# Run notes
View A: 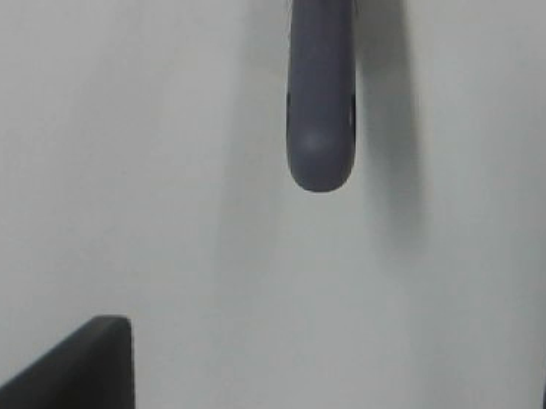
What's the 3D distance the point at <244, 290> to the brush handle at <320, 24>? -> 0.152 m
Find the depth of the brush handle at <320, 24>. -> 0.295 m
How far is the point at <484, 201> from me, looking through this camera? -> 0.396 m
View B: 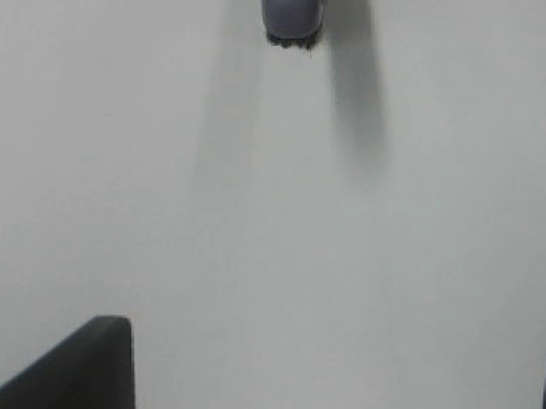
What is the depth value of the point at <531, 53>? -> 0.470 m
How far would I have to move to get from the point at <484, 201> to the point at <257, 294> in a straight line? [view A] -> 0.133 m
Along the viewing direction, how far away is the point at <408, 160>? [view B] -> 0.418 m
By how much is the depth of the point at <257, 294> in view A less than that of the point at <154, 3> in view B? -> 0.128 m
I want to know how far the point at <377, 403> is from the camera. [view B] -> 0.334 m
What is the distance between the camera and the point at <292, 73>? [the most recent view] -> 0.465 m
